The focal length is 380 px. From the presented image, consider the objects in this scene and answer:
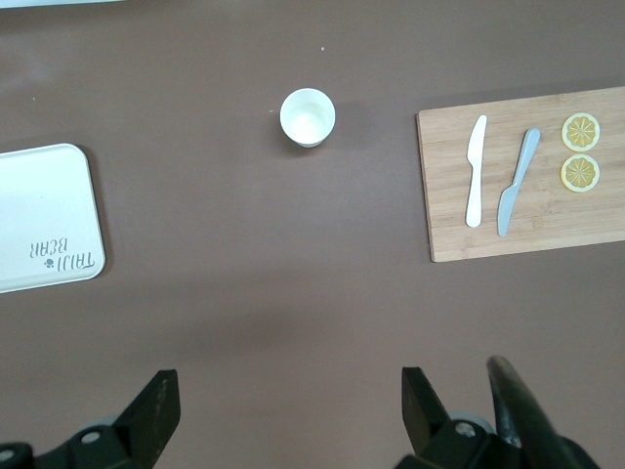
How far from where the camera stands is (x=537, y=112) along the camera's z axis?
0.58 meters

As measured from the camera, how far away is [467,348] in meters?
0.61

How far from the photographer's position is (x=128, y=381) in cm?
62.4

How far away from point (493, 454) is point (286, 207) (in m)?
0.53

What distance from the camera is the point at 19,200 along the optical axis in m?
0.61

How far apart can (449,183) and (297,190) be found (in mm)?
240

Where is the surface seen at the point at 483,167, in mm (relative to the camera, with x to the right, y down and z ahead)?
(265, -107, 589)

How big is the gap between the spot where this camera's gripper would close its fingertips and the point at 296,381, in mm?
491

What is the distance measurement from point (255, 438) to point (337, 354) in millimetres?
198

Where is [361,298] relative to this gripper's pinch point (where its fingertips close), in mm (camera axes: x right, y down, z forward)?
(87, 41, 449)

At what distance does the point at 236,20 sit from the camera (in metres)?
0.60

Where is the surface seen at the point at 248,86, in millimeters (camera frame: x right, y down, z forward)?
(-106, -239, 601)

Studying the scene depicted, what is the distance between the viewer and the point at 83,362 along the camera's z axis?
24.53 inches

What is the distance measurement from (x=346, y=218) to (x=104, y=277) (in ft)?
1.33

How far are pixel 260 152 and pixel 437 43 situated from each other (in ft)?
1.08

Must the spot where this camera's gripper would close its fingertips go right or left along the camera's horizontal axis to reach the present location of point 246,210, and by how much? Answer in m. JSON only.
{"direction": "left", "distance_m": 0.099}

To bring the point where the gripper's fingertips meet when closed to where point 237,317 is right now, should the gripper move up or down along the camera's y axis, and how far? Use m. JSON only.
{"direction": "down", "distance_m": 0.072}

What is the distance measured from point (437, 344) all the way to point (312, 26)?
549 mm

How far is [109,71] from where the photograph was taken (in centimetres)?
60.1

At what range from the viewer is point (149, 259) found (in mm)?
614

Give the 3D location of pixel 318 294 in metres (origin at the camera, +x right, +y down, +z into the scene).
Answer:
(0.006, 0.095, 0.613)

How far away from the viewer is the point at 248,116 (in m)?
0.60
